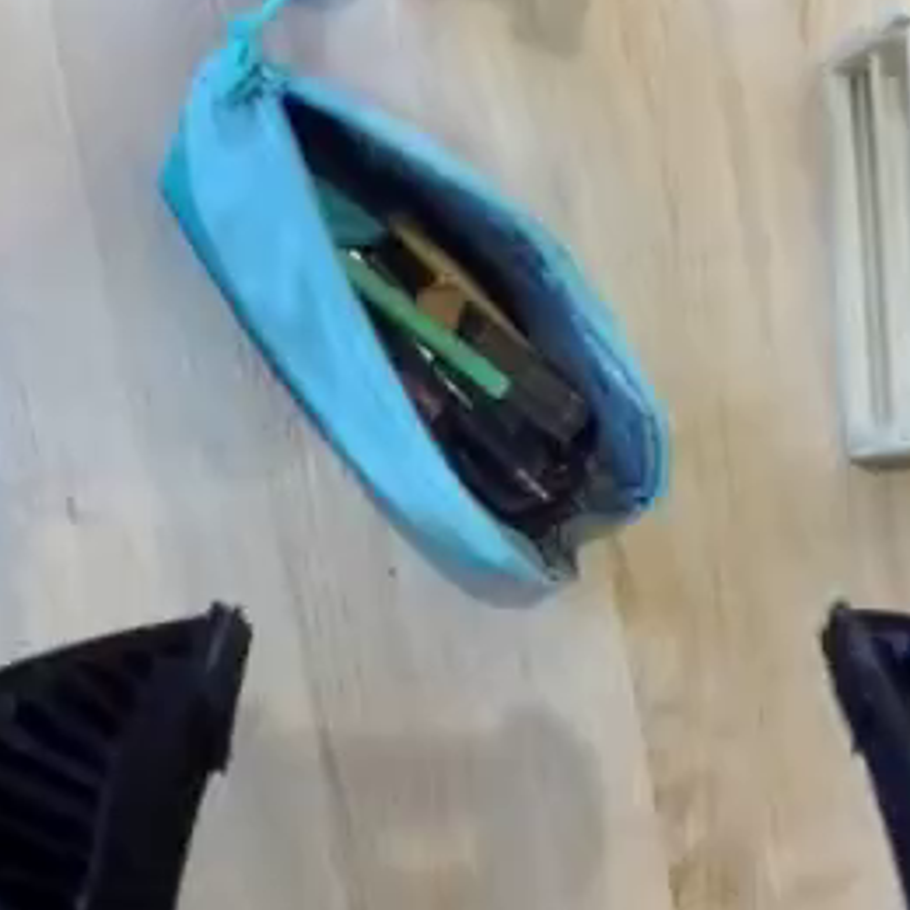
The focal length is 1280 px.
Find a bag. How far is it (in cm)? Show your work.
Location: (239, 173)
Edges: (214, 55), (597, 533)
Size in the image = √((597 − 214)² + (533 − 55)²) = 613 px
Physical size ≈ 22.6 cm
Distance = focal length × physical size / size in the image = 1280 × 22.6 / 613 = 47.2 cm
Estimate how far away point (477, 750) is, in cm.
54.0
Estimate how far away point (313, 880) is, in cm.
52.1
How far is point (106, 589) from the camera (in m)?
0.504
